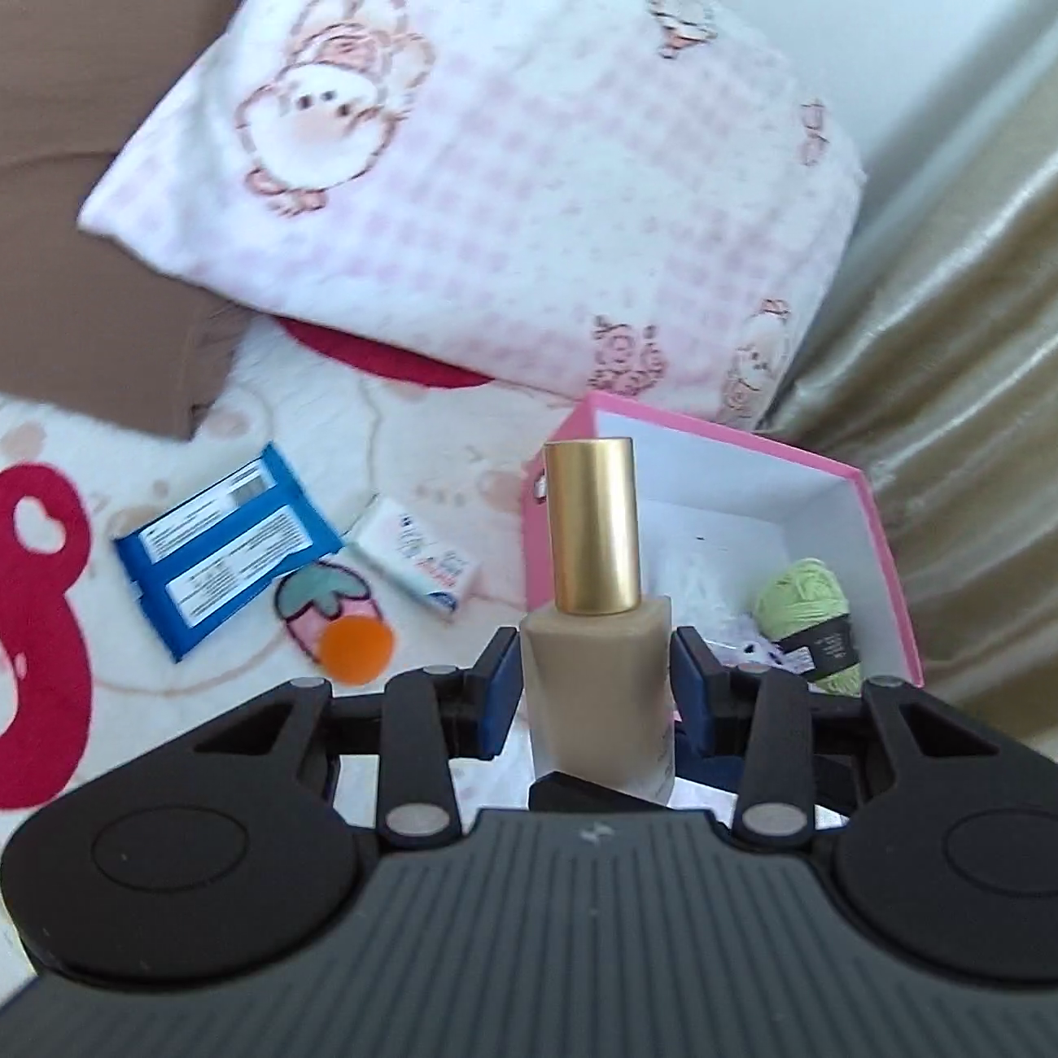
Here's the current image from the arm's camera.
Prompt: Suppose the robot wants the orange sponge @ column 356, row 648 dead centre in its view. Should it rotate the camera right or left?
A) right
B) left
Response: B

Prompt: With x set to the beige foundation bottle @ column 596, row 676's center column, would img[:, :x] contain the green yarn ball @ column 810, row 619's center?
A) no
B) yes
Response: A

Prompt: With col = 1 - int(2 * x / width), which index would the orange sponge @ column 356, row 648 get, column 0 or column 1?
A) column 1
B) column 0
Response: A

